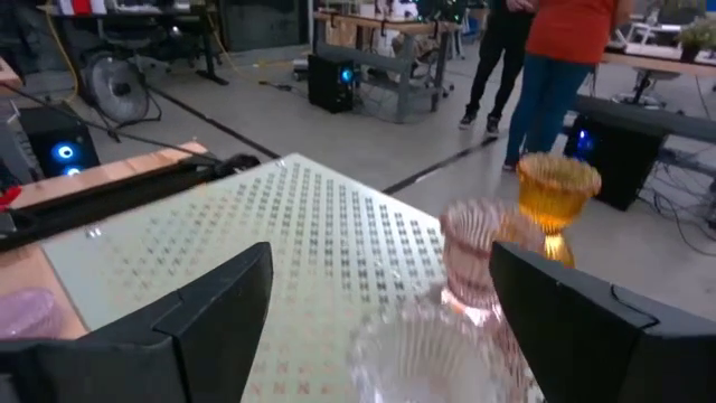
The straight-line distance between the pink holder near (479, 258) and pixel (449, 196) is 2.2 m.
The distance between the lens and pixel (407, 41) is 3.0 m.
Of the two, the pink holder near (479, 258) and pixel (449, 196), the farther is pixel (449, 196).
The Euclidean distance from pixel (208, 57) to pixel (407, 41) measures 2.4 m.
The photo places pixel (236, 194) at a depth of 0.3 m.
